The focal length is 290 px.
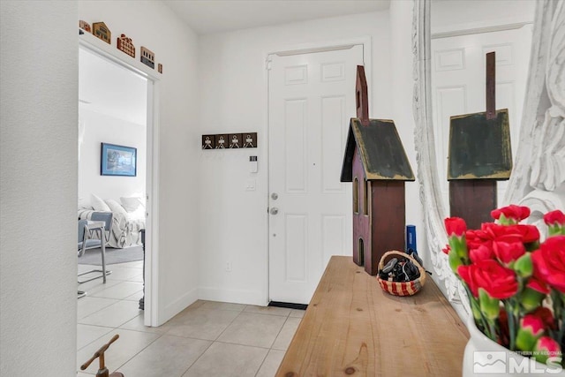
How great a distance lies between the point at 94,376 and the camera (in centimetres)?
176

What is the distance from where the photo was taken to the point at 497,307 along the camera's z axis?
31cm

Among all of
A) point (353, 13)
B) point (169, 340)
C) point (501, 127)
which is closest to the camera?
point (501, 127)

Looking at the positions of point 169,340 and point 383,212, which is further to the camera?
point 169,340

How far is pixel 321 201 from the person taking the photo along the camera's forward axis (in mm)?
2674

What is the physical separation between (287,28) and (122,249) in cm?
470

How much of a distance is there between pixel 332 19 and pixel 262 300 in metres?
2.68

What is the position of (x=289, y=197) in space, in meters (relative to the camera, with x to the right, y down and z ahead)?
(0.06, 0.08, 2.74)

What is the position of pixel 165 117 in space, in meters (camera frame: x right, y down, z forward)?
(-1.00, -0.60, 2.50)

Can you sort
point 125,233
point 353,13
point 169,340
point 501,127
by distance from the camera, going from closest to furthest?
point 501,127 → point 169,340 → point 353,13 → point 125,233

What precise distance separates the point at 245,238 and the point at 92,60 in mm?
2742

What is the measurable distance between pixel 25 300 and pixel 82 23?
5.26ft

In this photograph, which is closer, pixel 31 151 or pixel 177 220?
pixel 31 151

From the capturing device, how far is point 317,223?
8.80 ft

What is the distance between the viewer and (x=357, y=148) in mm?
1160

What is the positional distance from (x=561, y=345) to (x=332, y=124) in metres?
2.47

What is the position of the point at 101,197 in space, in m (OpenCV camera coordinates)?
(-3.60, 0.18, 5.80)

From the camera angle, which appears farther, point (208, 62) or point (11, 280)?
point (208, 62)

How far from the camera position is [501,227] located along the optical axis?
1.05ft

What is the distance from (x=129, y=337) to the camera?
2.22 meters

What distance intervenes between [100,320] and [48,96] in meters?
2.19

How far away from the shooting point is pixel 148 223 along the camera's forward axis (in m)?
2.40

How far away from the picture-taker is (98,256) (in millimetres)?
4723
